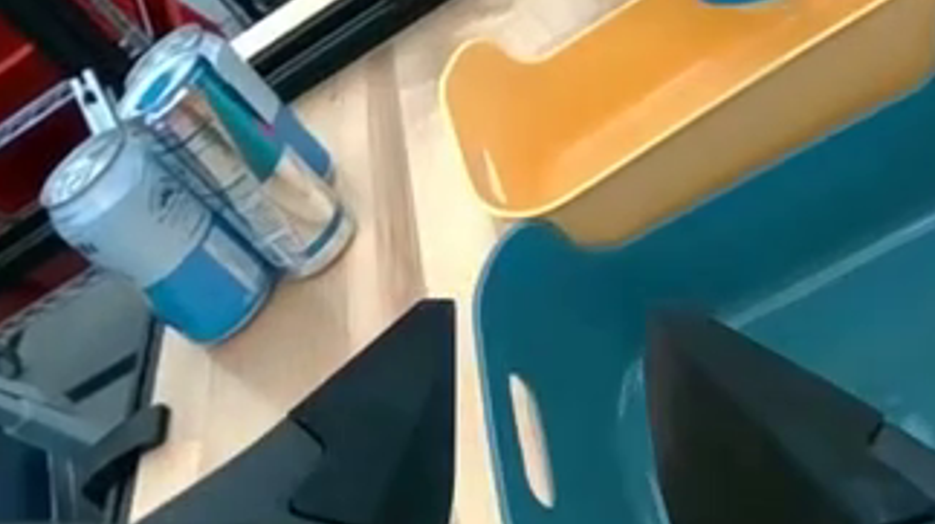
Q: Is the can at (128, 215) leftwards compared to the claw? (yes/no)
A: yes
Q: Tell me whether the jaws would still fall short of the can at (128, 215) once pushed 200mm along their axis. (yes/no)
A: yes
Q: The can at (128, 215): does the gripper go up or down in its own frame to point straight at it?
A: down
